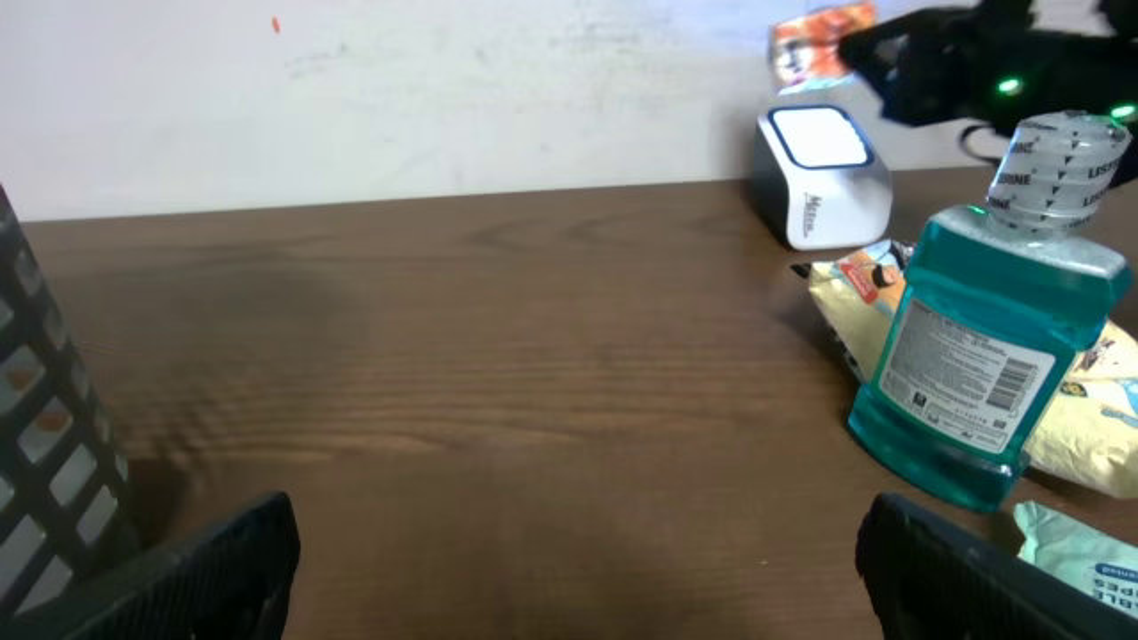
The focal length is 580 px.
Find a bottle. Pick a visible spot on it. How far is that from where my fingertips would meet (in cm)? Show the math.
Where the fingertips would meet: at (567, 525), depth ≈ 9.5 cm
Bottle: at (1017, 287), depth ≈ 22.0 cm
Ahead = object depth - fingertip depth = 22.0 - 9.5 = 12.5 cm
Right of the fingertips ≈ 17.2 cm
Down from the fingertips ≈ -4.7 cm
Straight-line distance = sqrt(ahead^2 + right^2 + down^2) = sqrt(12.5^2 + 17.2^2 + (-4.7)^2) = 21.8 cm
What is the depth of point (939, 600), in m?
0.077
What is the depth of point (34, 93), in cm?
51.5
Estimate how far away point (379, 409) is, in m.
0.341
